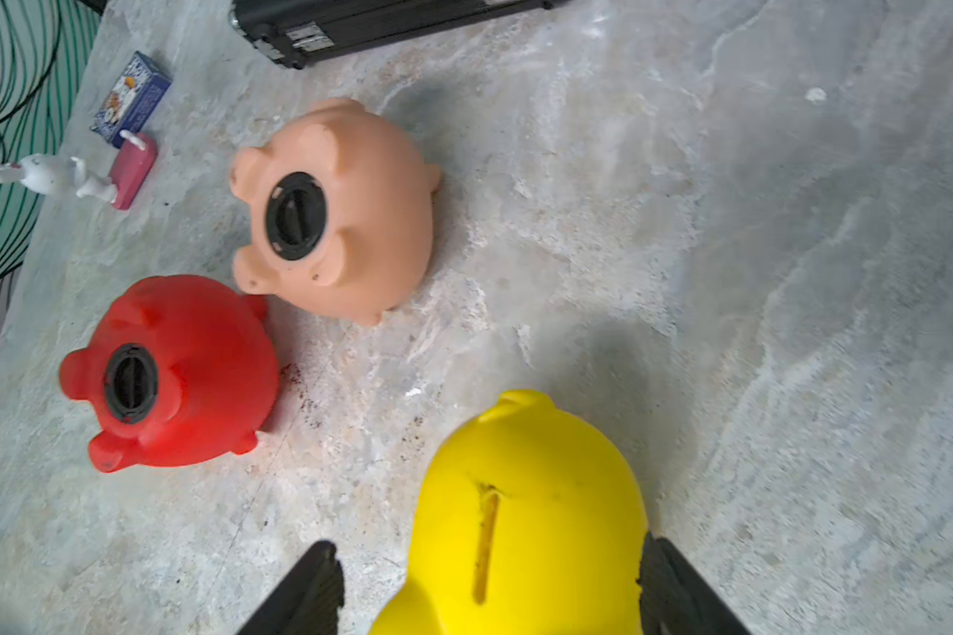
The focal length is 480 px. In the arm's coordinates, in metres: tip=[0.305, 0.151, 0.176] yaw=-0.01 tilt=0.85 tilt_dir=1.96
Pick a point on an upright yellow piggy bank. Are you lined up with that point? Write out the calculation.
Upright yellow piggy bank: pixel (531, 462)
Where the gripper would land if it went straight down: (579, 517)
Offset right in the picture ≈ -0.016 m
Offset up in the picture ≈ 0.017 m
Picture right, in the arm's axes = (cos(yaw), sin(yaw)) = (cos(-0.01), sin(-0.01)) = (1.000, -0.010)
Picture up, in the arm's axes = (-sin(yaw), cos(yaw)) = (0.010, 1.000)
Move = offset right * picture right + offset up * picture up = -0.016 * (1.000, -0.010) + 0.017 * (0.010, 1.000) = (-0.016, 0.017) m
Goal = tip + move = (0.305, 0.151) + (-0.016, 0.017) = (0.289, 0.168) m
Length of the move = sqrt((-0.016)^2 + 0.017^2) = 0.023 m
Lined up (within 0.02 m)? 0.023 >= 0.02, so no
